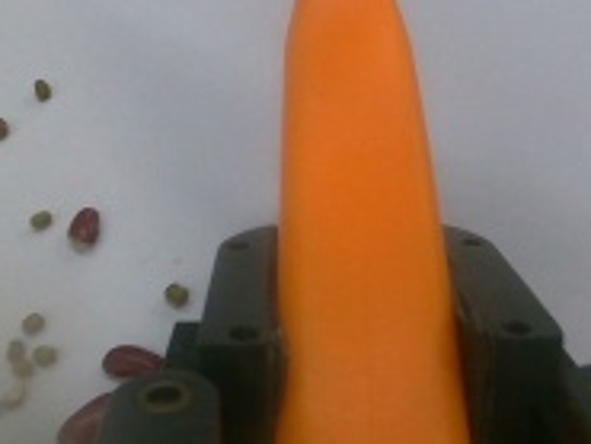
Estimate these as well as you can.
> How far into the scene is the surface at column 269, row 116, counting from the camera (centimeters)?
20.0cm
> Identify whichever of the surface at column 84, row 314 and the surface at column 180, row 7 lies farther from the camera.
the surface at column 180, row 7
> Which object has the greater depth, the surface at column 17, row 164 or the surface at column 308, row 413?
the surface at column 17, row 164
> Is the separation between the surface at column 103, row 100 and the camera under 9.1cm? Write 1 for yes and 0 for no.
0
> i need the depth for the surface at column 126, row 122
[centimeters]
19.5cm
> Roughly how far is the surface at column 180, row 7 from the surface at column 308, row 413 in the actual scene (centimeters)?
18.2cm
